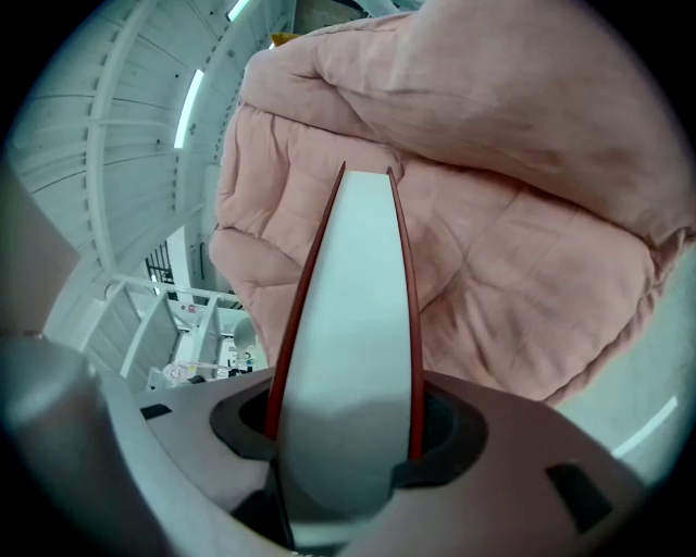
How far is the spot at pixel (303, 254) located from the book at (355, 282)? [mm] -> Just about 371 mm.
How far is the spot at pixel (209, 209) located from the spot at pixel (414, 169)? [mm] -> Just about 5247 mm.
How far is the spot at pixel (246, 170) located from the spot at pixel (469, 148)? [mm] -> Just about 485 mm.
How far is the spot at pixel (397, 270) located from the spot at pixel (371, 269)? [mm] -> Just about 16 mm.
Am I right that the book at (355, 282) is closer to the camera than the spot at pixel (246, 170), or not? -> Yep
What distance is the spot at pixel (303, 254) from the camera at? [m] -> 0.434 m or so.
